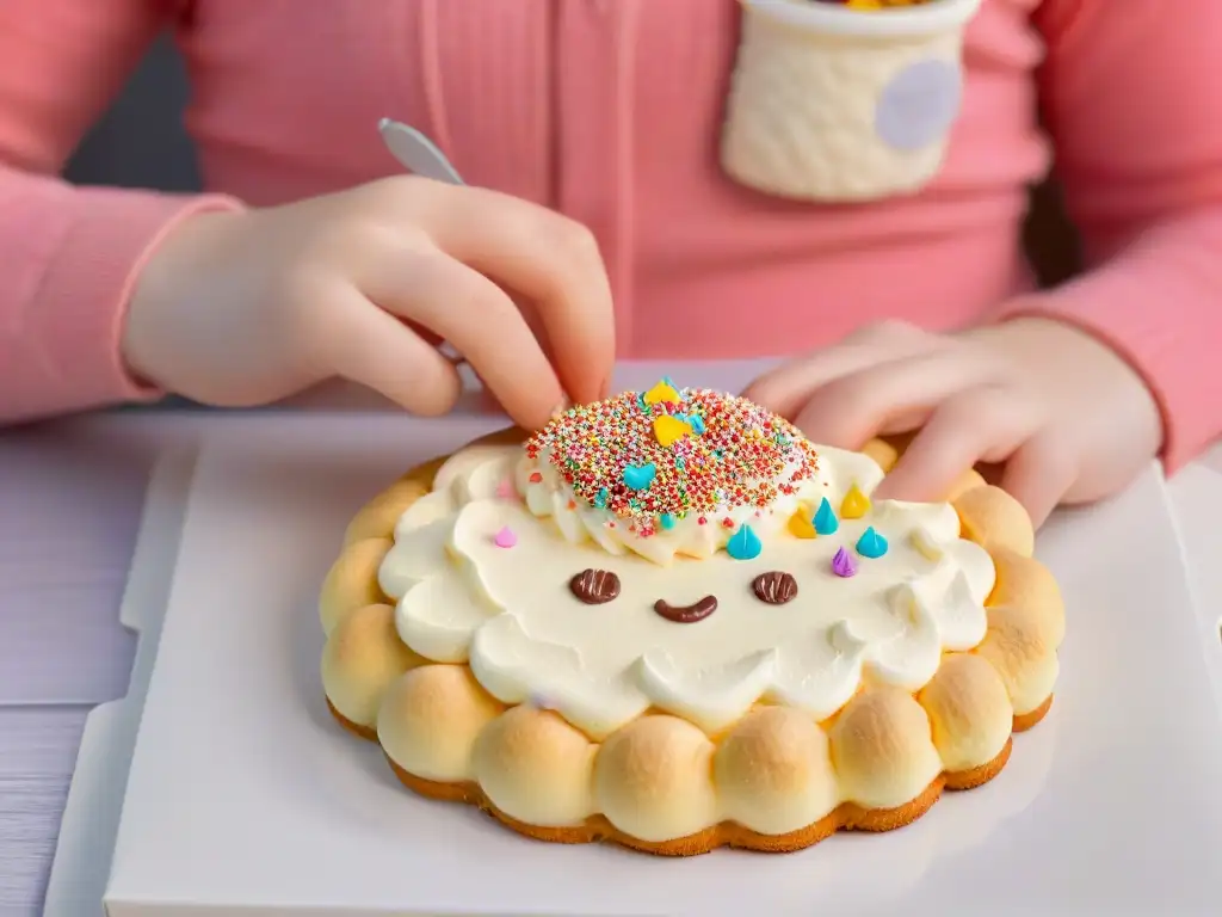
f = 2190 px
For this image, determine the depth of the decorated cake @ <687, 631>.
approx. 0.542 m
Along the viewing direction, how far away is the whipped cream frosting @ <677, 572>?
approx. 0.562 m
What would a ruler say the decorated cake @ <687, 631> is, lengthwise?
approx. 0.183 m
